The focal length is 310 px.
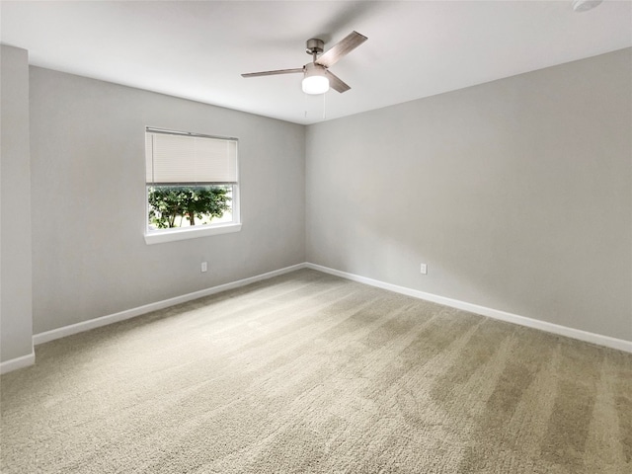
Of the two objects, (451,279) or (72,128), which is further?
(451,279)

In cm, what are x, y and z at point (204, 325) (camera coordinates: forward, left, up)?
(318, 115, -91)

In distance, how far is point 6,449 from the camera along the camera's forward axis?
64.4 inches

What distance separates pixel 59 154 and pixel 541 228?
4.60 meters

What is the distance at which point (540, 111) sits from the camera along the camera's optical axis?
9.58 feet

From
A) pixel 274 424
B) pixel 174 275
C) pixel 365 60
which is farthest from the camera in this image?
pixel 174 275

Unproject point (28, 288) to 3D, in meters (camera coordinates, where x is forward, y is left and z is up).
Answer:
(2.45, 2.30, -0.41)

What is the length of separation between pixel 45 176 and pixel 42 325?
1.37m

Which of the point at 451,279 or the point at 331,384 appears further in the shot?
the point at 451,279

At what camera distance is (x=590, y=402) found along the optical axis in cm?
203

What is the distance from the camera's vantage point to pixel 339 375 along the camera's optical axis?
2328mm

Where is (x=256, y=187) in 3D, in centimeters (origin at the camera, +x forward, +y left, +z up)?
(459, 89, 75)

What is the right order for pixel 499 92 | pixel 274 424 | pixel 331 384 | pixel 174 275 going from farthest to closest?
pixel 174 275
pixel 499 92
pixel 331 384
pixel 274 424

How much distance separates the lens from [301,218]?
5.37m

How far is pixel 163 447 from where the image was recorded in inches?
65.6

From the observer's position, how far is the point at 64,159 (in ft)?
9.34

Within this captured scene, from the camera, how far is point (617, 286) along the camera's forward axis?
265cm

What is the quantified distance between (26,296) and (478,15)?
12.7 feet

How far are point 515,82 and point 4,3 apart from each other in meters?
4.00

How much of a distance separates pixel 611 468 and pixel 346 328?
1.99 m

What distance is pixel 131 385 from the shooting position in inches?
87.0

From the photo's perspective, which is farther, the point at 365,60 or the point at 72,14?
the point at 365,60

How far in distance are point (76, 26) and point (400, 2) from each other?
212 centimetres
